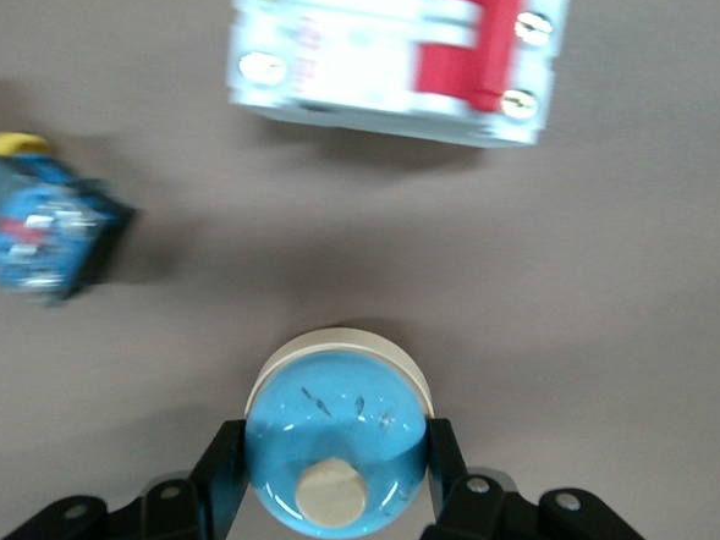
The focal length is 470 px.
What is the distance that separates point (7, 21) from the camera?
0.494ft

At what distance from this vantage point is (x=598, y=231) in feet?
0.537

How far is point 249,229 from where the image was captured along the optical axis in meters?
0.164

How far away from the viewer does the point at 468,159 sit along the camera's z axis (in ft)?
0.519

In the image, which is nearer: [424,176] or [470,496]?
[470,496]

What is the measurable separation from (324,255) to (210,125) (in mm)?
58

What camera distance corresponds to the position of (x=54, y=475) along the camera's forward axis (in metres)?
0.186

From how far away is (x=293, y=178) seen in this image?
0.526 ft

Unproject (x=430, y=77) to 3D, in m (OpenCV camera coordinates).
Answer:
(0.014, -0.037, 0.091)

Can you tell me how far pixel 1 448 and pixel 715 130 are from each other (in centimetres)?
28.5

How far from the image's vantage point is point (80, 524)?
3.96 inches

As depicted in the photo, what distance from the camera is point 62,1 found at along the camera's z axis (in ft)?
0.490

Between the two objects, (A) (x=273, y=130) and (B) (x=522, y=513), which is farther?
(A) (x=273, y=130)

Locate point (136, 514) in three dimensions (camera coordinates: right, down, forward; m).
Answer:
(-0.053, 0.058, 0.112)

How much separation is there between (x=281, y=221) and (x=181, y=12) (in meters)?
0.073

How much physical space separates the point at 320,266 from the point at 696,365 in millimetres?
146

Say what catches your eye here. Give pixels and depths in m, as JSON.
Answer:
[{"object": "blue bell", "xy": [335, 444], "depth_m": 0.135}]

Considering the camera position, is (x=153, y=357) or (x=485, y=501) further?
(x=153, y=357)
